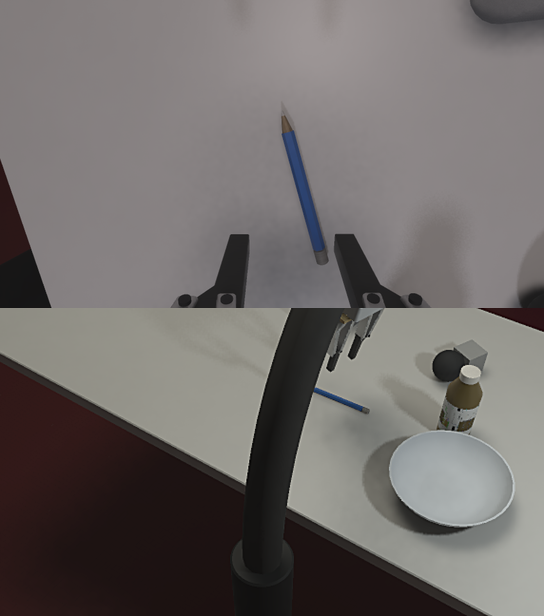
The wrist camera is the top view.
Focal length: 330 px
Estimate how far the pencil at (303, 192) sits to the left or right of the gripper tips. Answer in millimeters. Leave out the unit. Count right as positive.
14
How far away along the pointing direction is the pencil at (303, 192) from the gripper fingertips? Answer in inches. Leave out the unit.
3.3
